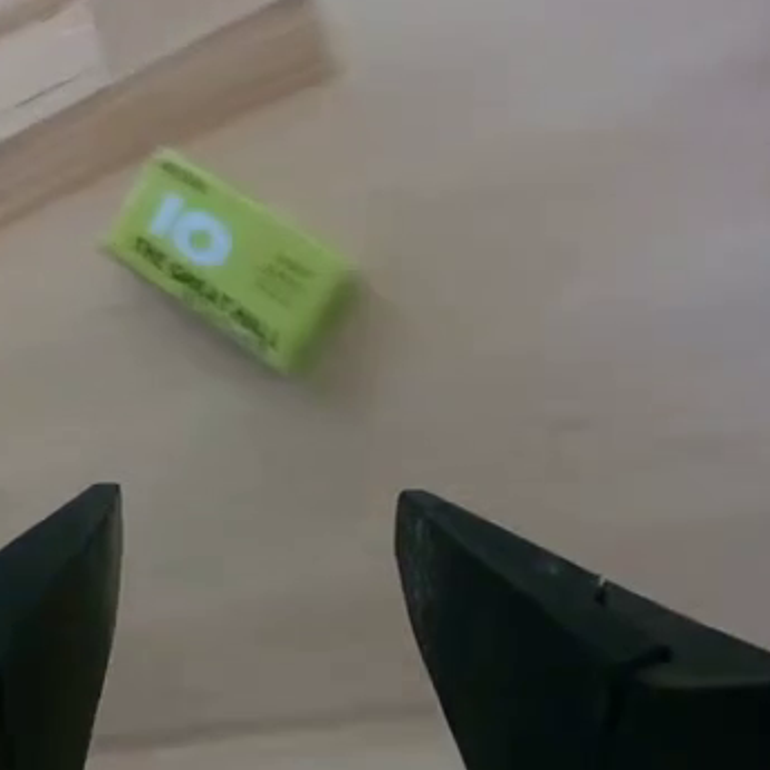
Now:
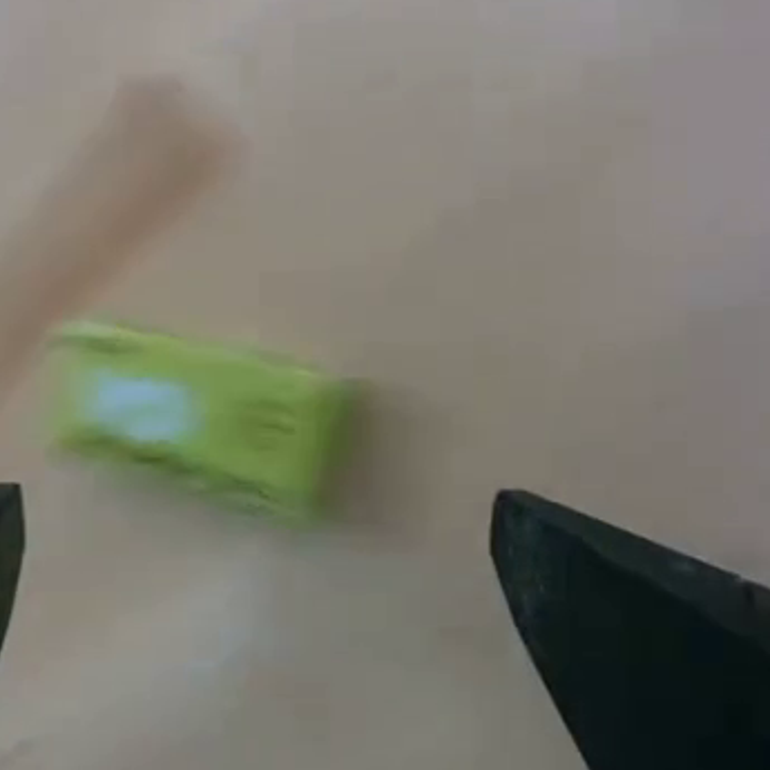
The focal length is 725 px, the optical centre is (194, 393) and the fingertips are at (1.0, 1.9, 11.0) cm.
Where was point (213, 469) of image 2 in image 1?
[231, 302]
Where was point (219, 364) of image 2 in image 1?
[266, 222]
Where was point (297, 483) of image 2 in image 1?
[293, 334]
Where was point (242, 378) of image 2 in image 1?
[280, 238]
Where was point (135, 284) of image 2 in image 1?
[228, 139]
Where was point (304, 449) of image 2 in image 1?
[307, 308]
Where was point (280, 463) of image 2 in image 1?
[285, 314]
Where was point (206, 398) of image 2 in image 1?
[247, 244]
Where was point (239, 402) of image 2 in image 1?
[272, 256]
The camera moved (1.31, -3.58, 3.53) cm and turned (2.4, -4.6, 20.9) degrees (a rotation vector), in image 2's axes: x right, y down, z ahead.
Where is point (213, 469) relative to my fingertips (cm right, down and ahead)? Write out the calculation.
Match in image 1: (231, 302)
Lens distortion: small
Corrected for the turn = (231, 302) rotated by (-2.4, 4.6, -20.9) degrees = (259, 314)
Shift in y = 314 - 469 = -155 px
Pixels from centre = 314 - 393 = -79 px
Depth = (focal length * move down - pixels from centre * move ahead) / shift = (725 * (-3.58) - (-79) * 3.53) / (-155) = (-2595.5 - (-278.87)) / (-155) = -2316.63 / (-155) = 14.9 cm
Right of the camera = (x - centre x) * depth / focal length = (213 - 194) * 14.9 / 725 = 0.4 cm
Down from the camera = (y - centre y) * depth / focal length = (469 - 393) * 14.9 / 725 = 1.6 cm
Offset = (right, down, depth) - fingertips = (0.4, 1.6, 14.9) - (1.0, 1.9, 11.0) = (-0.6, -0.3, 3.9) cm
Is that point where the fingertips would close? no
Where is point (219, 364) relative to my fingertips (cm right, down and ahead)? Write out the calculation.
Match in image 1: (266, 222)
Lens distortion: small
Corrected for the turn = (266, 222) rotated by (-2.4, 4.6, -20.9) degrees = (263, 227)
Shift in y = 227 - 364 = -137 px
Pixels from centre = 227 - 393 = -166 px
Depth = (focal length * move down - pixels from centre * move ahead) / shift = (725 * (-3.58) - (-166) * 3.53) / (-137) = (-2595.5 - (-585.98)) / (-137) = -2009.52 / (-137) = 14.7 cm
Right of the camera = (x - centre x) * depth / focal length = (219 - 194) * 14.7 / 725 = 0.5 cm
Down from the camera = (y - centre y) * depth / focal length = (364 - 393) * 14.7 / 725 = -0.6 cm
Offset = (right, down, depth) - fingertips = (0.5, -0.6, 14.7) - (1.0, 1.9, 11.0) = (-0.5, -2.5, 3.7) cm
Is that point where the fingertips would close? no
